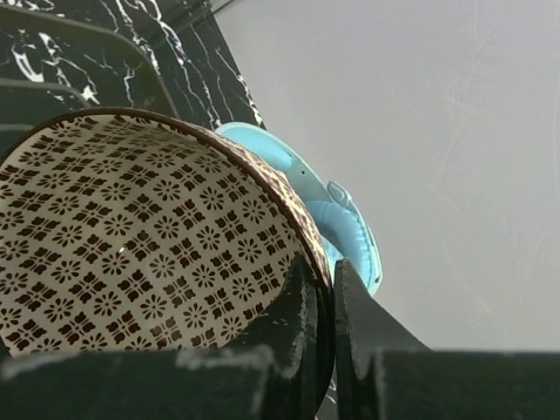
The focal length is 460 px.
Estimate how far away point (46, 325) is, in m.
0.167
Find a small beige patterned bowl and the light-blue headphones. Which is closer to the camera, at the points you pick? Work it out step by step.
Small beige patterned bowl: pixel (135, 230), depth ~ 17.1 cm
Light-blue headphones: pixel (346, 235), depth ~ 42.3 cm
Comparison: 17.1 < 42.3
Closer to the camera: small beige patterned bowl
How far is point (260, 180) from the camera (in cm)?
12.2
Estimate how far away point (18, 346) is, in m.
0.162
